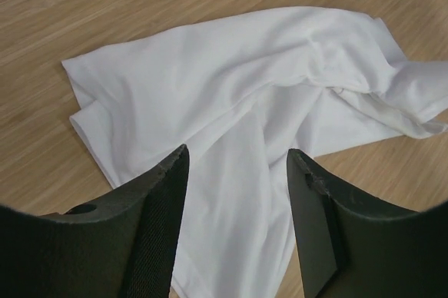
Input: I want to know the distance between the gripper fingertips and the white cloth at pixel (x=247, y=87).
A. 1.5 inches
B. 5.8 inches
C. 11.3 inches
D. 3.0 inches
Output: B
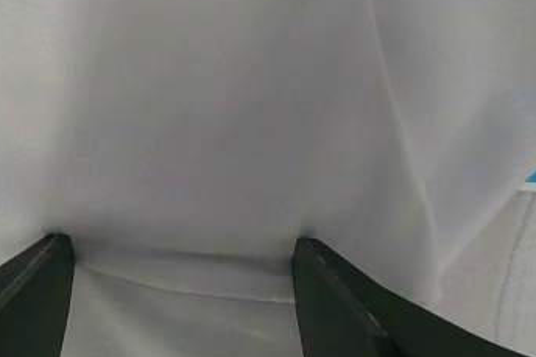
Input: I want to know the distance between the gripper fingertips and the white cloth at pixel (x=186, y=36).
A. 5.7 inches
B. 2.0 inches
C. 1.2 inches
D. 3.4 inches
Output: B
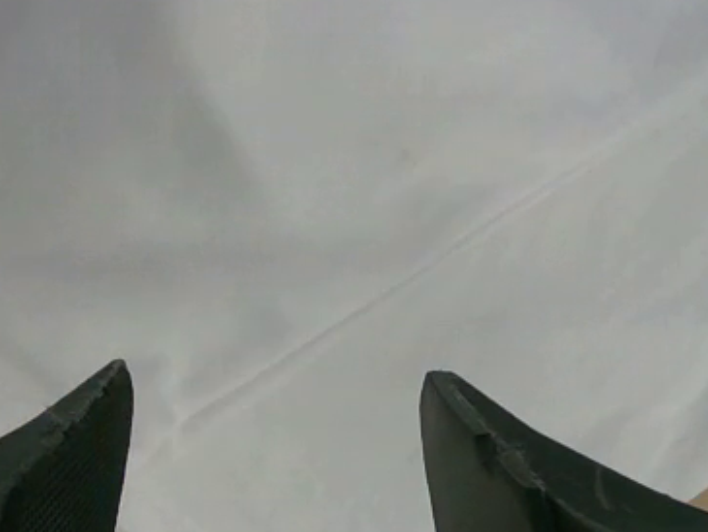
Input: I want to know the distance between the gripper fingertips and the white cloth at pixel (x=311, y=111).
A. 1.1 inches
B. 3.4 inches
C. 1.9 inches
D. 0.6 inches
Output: B
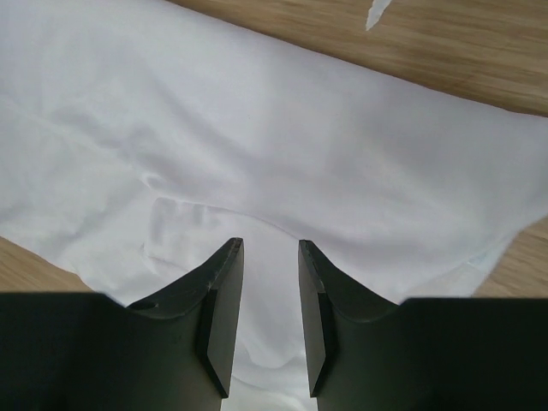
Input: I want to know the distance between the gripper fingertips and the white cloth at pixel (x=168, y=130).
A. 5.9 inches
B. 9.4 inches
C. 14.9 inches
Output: A
